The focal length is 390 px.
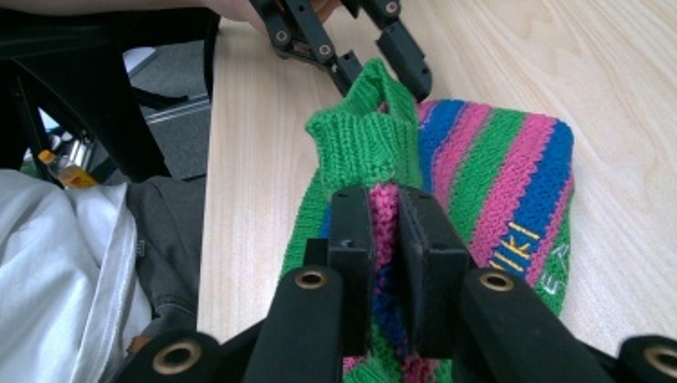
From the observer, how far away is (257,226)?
9.19 inches

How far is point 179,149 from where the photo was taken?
125.2 cm

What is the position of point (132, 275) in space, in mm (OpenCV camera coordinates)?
(-168, 69, 320)

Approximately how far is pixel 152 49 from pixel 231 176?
1.556m

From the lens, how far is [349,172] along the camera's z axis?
0.126m

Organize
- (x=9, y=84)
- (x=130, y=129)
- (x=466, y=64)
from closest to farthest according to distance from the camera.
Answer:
(x=466, y=64) < (x=130, y=129) < (x=9, y=84)

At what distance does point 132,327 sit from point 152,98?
1218 millimetres

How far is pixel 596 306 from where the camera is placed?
0.553ft

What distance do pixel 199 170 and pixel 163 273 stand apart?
88.9cm

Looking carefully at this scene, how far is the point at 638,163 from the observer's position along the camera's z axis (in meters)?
0.199

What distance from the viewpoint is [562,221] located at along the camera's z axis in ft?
0.556

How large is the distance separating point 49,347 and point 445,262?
11.00 inches

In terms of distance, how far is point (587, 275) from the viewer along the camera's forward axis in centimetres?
17.6

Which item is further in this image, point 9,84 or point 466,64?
point 9,84

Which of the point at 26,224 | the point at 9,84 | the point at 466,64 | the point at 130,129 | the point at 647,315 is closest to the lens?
the point at 647,315

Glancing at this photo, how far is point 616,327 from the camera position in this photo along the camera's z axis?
16.3 cm

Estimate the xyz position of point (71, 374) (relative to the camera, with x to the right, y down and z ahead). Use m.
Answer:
(-0.166, 0.114, 0.242)

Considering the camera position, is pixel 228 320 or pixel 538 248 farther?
pixel 228 320

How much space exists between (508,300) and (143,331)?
301 millimetres

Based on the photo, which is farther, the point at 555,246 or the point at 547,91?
the point at 547,91

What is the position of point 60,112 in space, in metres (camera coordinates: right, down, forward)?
(-0.909, -0.257, 1.272)

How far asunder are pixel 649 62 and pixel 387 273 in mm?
241

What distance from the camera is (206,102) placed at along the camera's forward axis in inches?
52.26
